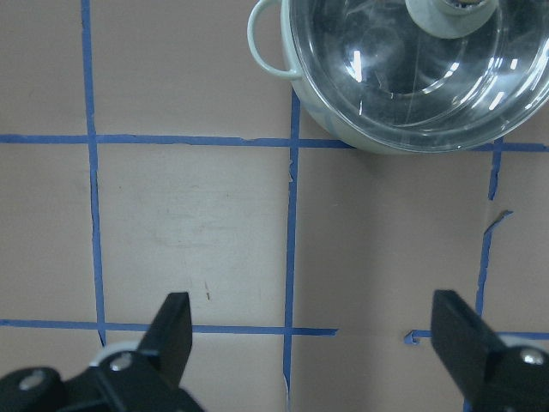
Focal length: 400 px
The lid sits 313mm from the gripper's fingertips.
